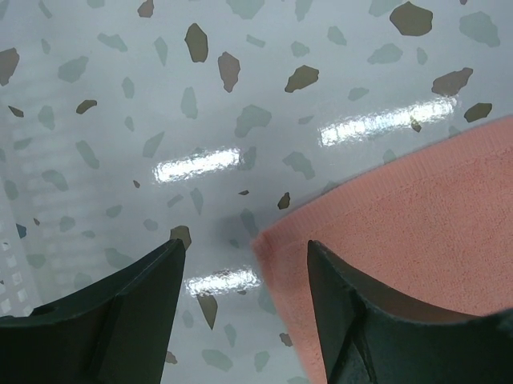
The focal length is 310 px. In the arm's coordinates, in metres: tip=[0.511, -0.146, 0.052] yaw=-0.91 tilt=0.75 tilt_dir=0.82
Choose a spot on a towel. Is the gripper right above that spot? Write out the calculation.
Towel: at (422, 222)
Spot straight below the gripper: (254, 230)
Gap right in the image: about 0.093 m
Gap up in the image: about 0.007 m
Image right, in the arm's axes = (cos(yaw), sin(yaw)) = (cos(-0.91), sin(-0.91)) = (0.614, -0.790)
Image up, in the arm's axes = (-sin(yaw), cos(yaw)) = (0.790, 0.614)
Move = gap right * image right + gap up * image up = 0.093 * (0.614, -0.790) + 0.007 * (0.790, 0.614) = (0.063, -0.069) m
Target = tip + move = (0.511, -0.146) + (0.063, -0.069) = (0.574, -0.215) m
Distance to move = sqrt(0.063^2 + (-0.069)^2) = 0.093 m
Lined up (within 0.02 m)? 0.093 >= 0.02, so no
